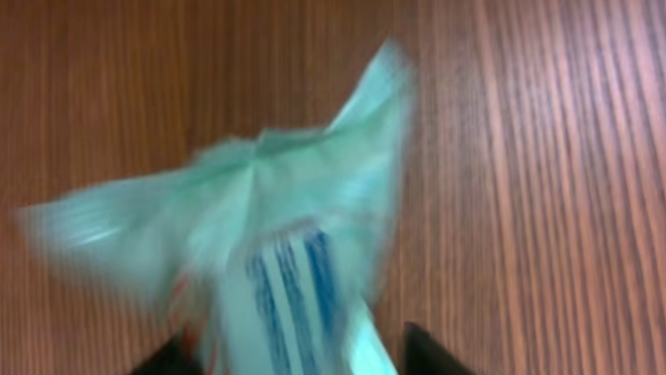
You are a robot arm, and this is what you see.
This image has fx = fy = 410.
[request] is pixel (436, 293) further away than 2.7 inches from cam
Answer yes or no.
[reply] yes
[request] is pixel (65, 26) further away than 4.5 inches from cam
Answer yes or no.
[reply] yes
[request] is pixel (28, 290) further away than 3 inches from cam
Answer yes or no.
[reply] yes
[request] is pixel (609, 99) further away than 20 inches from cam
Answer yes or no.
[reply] no
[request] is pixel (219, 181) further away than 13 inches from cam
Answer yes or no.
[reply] no
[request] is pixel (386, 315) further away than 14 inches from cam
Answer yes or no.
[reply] no
